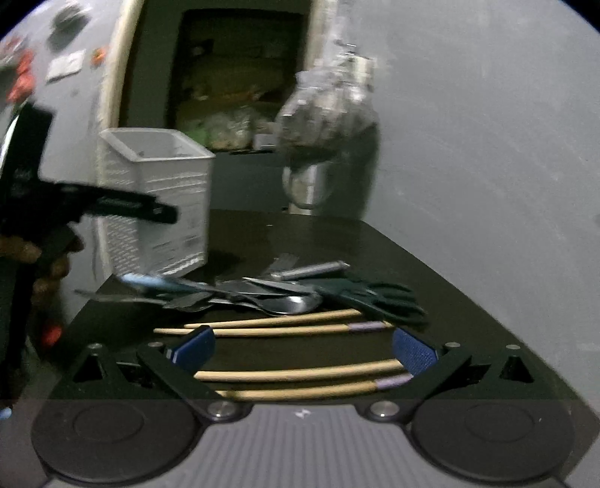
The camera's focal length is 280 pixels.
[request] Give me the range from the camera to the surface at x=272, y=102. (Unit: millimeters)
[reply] It's 1876mm away.
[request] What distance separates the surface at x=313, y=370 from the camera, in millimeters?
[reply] Approximately 197mm.
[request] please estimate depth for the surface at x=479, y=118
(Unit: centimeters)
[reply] Somewhere near 31.6cm.
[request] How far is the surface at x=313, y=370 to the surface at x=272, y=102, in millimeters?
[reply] Roughly 2139mm in a straight line.
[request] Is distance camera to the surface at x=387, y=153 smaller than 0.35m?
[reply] No.
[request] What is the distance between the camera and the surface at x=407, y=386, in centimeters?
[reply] Roughly 6.4cm from the viewpoint.
